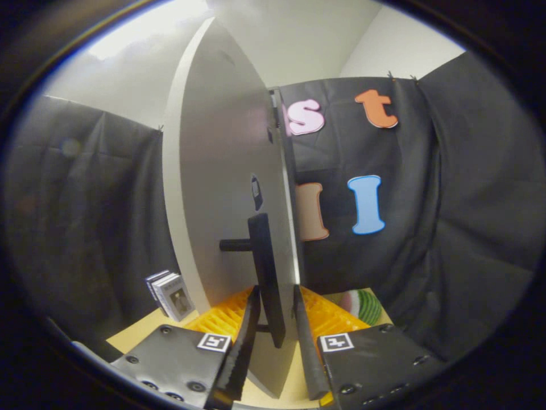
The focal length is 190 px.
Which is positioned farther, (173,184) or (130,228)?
(130,228)

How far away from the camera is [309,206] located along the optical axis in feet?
2.849

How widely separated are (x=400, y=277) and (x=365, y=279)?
0.215 m

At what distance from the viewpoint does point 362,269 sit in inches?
32.91

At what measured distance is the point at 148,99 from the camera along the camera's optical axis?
1074 mm

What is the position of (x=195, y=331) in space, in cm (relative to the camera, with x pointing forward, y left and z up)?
(6.3, 3.8, -6.8)

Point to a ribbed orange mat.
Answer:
[331, 319]

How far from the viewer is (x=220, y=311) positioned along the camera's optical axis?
95mm

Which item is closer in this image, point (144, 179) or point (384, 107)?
point (384, 107)

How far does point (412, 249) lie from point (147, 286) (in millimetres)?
1520

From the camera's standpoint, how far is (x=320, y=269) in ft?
2.906

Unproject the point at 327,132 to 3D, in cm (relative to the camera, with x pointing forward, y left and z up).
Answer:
(82.0, -26.2, 40.9)

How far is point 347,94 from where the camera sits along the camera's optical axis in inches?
30.01

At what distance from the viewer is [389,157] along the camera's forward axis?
747mm

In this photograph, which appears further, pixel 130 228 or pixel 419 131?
pixel 130 228

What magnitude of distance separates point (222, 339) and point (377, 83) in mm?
1213

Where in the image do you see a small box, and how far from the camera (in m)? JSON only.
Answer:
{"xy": [172, 295], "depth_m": 0.671}

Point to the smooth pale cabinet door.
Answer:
(223, 182)

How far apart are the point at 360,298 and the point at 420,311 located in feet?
2.443

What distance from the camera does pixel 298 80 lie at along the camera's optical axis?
0.877 metres
